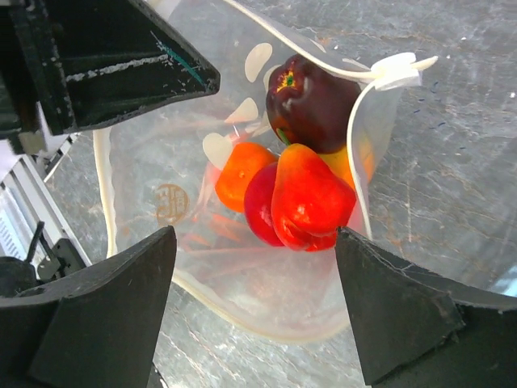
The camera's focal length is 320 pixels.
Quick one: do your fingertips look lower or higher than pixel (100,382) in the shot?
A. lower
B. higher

B

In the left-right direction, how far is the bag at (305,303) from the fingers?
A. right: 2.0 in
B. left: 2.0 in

A

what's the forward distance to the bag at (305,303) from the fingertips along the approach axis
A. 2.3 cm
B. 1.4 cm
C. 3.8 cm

C

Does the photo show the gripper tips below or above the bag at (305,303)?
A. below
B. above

B

